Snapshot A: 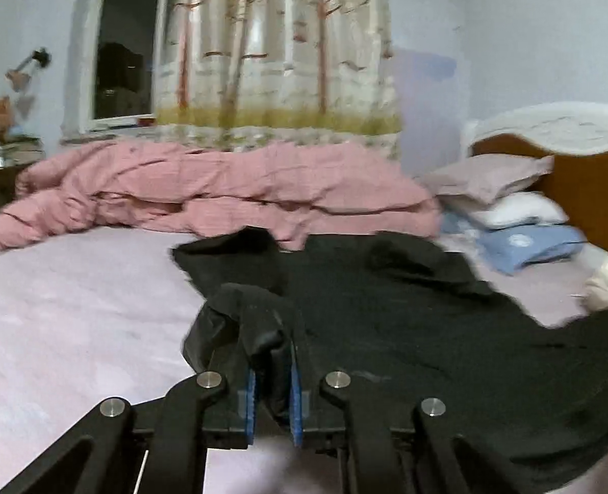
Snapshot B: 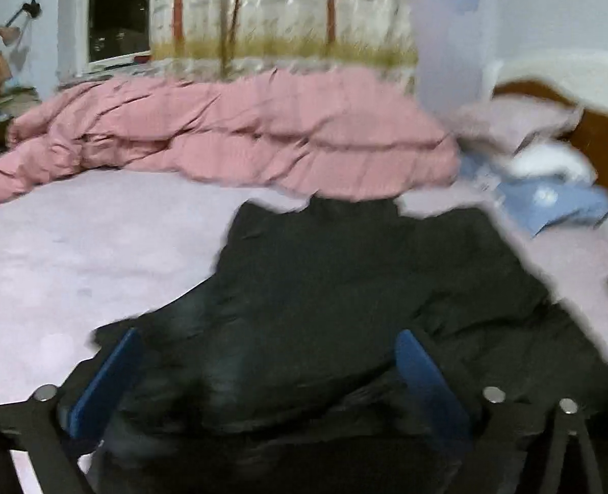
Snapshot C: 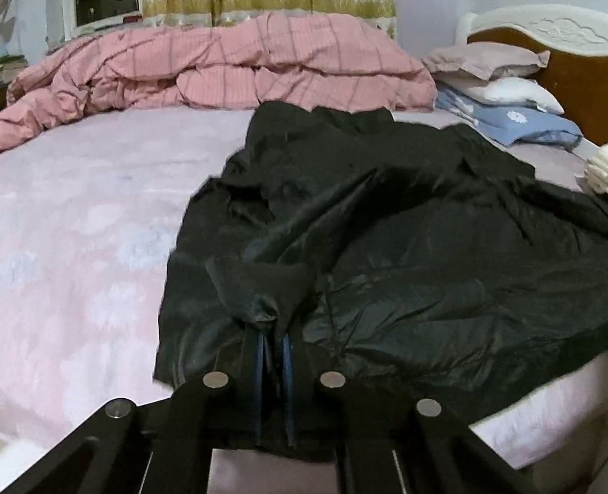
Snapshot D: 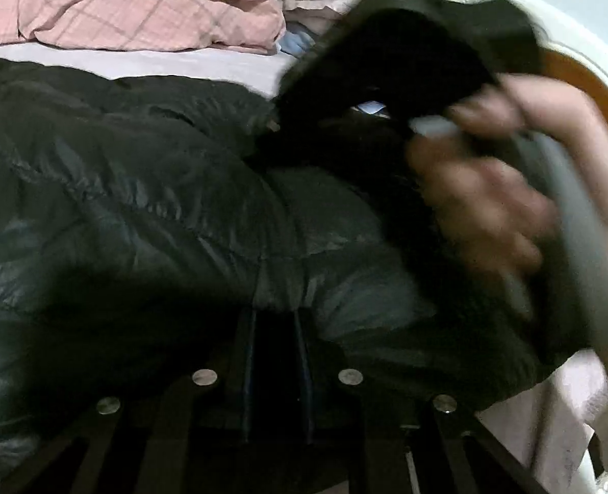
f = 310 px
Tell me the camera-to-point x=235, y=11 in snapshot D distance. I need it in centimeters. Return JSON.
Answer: {"answer_cm": 46.3}
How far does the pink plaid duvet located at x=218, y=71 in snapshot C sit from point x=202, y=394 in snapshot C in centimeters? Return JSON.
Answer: {"answer_cm": 83.4}
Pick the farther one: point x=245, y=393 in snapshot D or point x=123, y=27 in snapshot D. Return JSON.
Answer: {"answer": "point x=123, y=27 in snapshot D"}
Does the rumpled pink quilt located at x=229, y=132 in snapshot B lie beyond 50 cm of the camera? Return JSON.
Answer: {"answer": true}
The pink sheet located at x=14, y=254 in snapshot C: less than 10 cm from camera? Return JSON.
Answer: {"answer": false}
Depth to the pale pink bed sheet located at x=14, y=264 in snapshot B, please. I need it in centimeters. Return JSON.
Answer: {"answer_cm": 35.2}
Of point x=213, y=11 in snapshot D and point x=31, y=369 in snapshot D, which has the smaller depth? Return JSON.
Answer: {"answer": "point x=31, y=369 in snapshot D"}
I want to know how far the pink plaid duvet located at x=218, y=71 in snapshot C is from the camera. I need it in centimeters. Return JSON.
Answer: {"answer_cm": 70.9}
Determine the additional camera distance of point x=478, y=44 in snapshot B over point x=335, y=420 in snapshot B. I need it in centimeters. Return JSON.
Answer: {"answer_cm": 93.3}
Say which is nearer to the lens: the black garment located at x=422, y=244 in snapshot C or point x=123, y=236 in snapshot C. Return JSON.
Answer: {"answer": "black garment located at x=422, y=244 in snapshot C"}
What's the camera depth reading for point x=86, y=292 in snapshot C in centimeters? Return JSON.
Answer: {"answer_cm": 20.3}
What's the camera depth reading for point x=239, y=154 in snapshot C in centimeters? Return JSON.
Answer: {"answer_cm": 36.3}
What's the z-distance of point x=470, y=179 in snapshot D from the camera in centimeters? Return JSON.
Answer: {"answer_cm": 10.8}
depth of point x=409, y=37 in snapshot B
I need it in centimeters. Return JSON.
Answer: {"answer_cm": 111.8}
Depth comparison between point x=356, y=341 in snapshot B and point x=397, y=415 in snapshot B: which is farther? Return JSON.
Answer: {"answer": "point x=356, y=341 in snapshot B"}
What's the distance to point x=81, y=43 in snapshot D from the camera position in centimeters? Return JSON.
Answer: {"answer_cm": 30.9}
